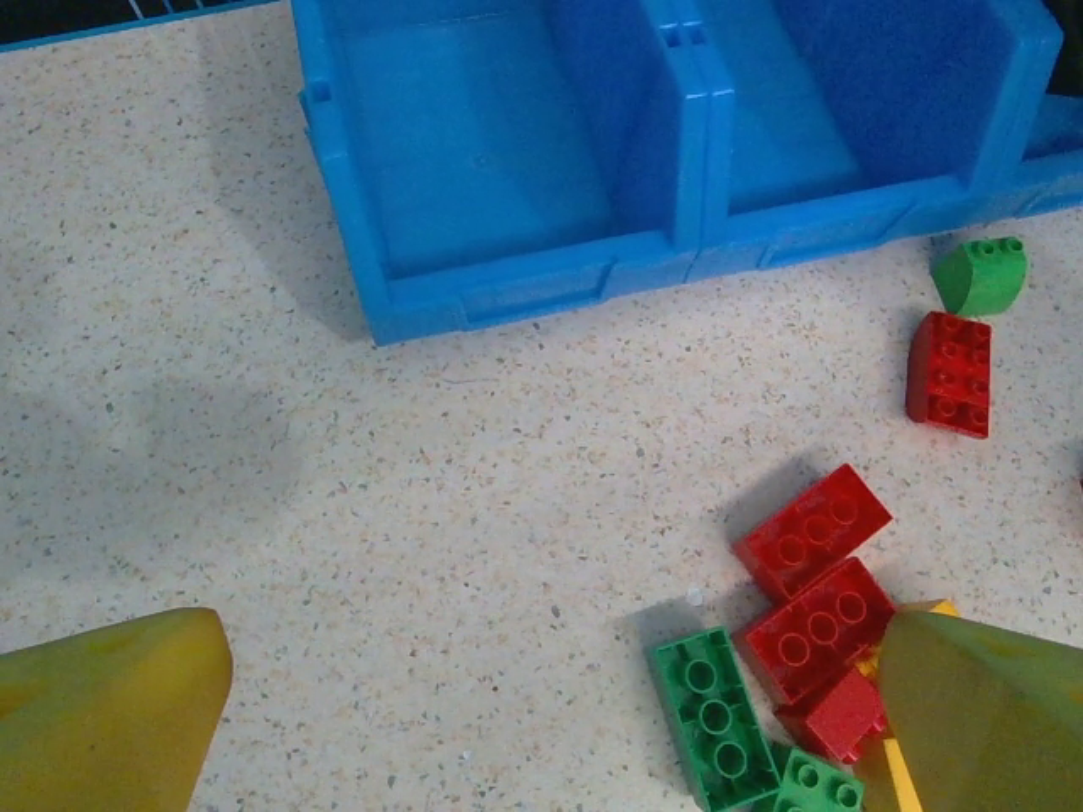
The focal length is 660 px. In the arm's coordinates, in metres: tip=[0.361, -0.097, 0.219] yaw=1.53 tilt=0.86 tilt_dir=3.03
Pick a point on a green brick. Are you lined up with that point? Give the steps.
Green brick: pixel (723, 751)
Where the gripper would land, going straight down: (513, 665)
Error right in the picture ~ 0.084 m
Error up in the picture ~ -0.033 m
Picture right, in the arm's axes = (cos(yaw), sin(yaw)) = (cos(1.53), sin(1.53)) = (0.041, 0.999)
Picture up, in the arm's axes = (-sin(yaw), cos(yaw)) = (-0.999, 0.041)
Move = error right * picture right + error up * picture up = 0.084 * (0.041, 0.999) + (-0.033) * (-0.999, 0.041) = (0.036, 0.083) m
Goal = tip + move = (0.361, -0.097) + (0.036, 0.083) = (0.397, -0.014) m
Length of the move = sqrt(0.036**2 + 0.083**2) = 0.090 m
Lined up (within 0.02 m)? 0.090 >= 0.02, so no
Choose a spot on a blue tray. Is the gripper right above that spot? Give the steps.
Blue tray: pixel (528, 159)
Where the gripper would land, going straight down: (513, 665)
Error right in the picture ~ 0.002 m
Error up in the picture ~ 0.268 m
Picture right, in the arm's axes = (cos(yaw), sin(yaw)) = (cos(1.53), sin(1.53)) = (0.041, 0.999)
Picture up, in the arm's axes = (-sin(yaw), cos(yaw)) = (-0.999, 0.041)
Move = error right * picture right + error up * picture up = 0.002 * (0.041, 0.999) + 0.268 * (-0.999, 0.041) = (-0.268, 0.013) m
Goal = tip + move = (0.361, -0.097) + (-0.268, 0.013) = (0.093, -0.084) m
Length of the move = sqrt((-0.268)**2 + 0.013**2) = 0.268 m
Lined up (within 0.02 m)? 0.268 >= 0.02, so no
